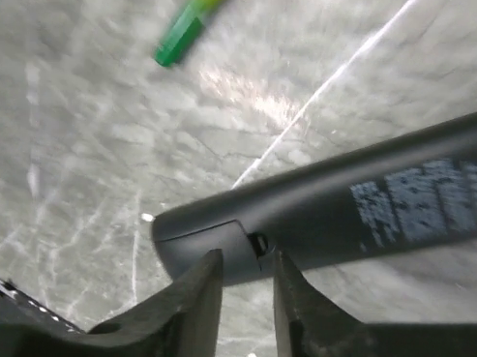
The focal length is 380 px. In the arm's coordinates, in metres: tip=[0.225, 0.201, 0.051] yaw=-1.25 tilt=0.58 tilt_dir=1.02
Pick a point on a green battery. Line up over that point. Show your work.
Green battery: at (204, 3)
Spot straight below the gripper: (266, 234)
Error right in the picture ≈ -0.030 m
Error up in the picture ≈ 0.091 m
Picture right, in the arm's axes = (cos(yaw), sin(yaw)) = (cos(-1.25), sin(-1.25)) = (0.315, -0.949)
Picture up, in the arm's axes = (-sin(yaw), cos(yaw)) = (0.949, 0.315)
Move = error right × picture right + error up × picture up = -0.030 × (0.315, -0.949) + 0.091 × (0.949, 0.315) = (0.077, 0.057) m
Goal = tip + move = (0.225, 0.201) + (0.077, 0.057) = (0.302, 0.258) m
Length of the move = √(0.077² + 0.057²) = 0.096 m
Lined up already (within 0.02 m)? 0.096 ≥ 0.02, so no
